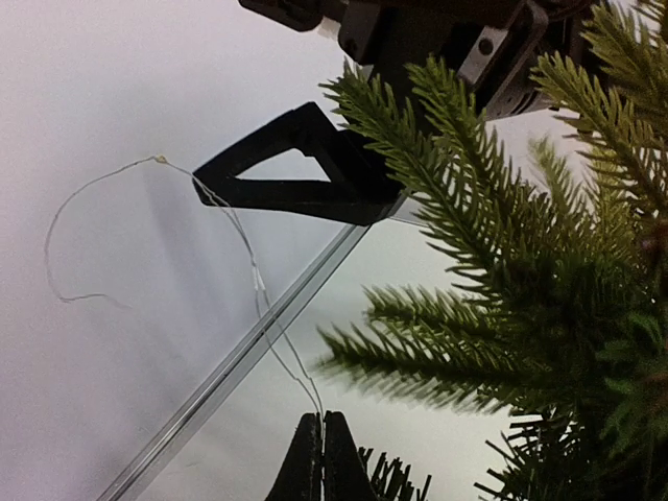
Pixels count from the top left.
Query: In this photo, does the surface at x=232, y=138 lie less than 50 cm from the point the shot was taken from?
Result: yes
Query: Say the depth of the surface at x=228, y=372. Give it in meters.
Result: 0.41 m
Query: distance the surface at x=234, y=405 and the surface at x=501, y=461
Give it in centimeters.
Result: 29 cm
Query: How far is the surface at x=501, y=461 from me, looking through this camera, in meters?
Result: 0.27 m
